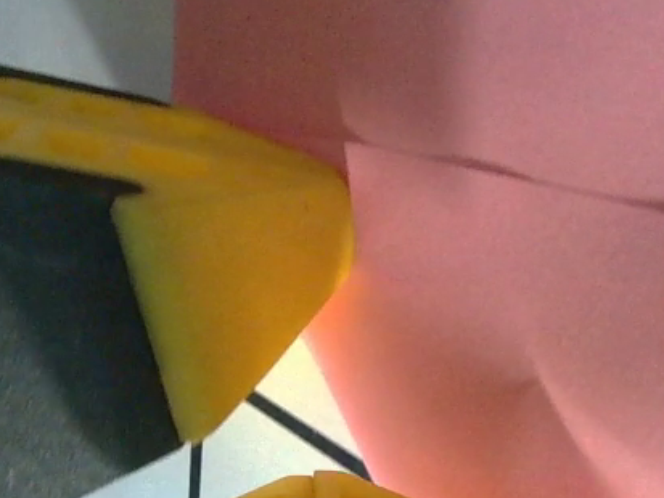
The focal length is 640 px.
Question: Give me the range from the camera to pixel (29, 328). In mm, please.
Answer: 69

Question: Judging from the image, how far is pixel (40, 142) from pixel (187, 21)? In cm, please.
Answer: 4.8

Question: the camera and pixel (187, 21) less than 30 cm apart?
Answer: yes

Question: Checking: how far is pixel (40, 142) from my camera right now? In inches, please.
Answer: 3.1

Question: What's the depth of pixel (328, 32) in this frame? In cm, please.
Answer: 9.7

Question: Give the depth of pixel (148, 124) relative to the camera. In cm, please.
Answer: 10.0

